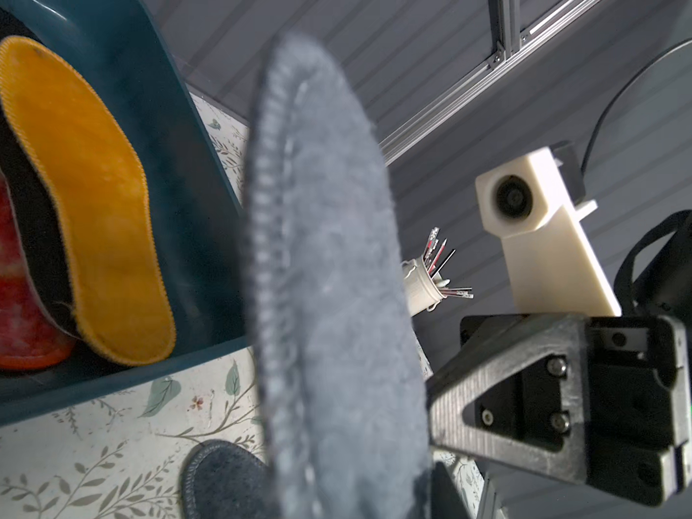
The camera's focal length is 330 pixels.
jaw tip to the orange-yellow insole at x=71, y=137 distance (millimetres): 297
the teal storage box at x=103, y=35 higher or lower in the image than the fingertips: higher
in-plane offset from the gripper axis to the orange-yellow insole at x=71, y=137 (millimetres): left: 222 and up: 76
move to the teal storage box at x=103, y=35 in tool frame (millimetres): left: 263, up: 149 and forward: 301
